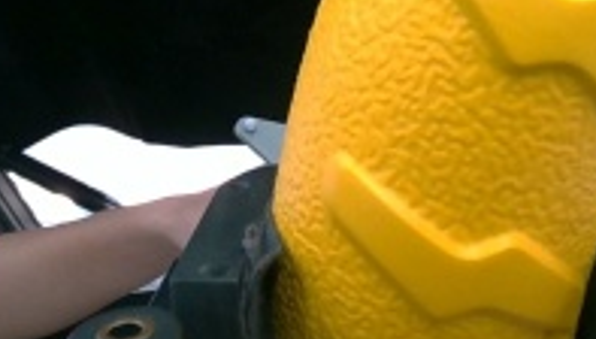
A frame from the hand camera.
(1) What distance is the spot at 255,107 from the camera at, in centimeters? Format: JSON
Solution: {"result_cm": 130.8}
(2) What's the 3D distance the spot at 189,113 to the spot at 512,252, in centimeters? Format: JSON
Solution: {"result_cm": 131.7}
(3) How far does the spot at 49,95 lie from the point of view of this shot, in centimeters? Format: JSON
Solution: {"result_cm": 139.8}
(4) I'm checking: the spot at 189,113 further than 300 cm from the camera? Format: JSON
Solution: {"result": false}
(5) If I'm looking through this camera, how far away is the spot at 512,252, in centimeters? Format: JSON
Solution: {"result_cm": 6.8}
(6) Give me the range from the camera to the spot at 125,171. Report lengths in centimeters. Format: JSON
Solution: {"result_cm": 154.3}
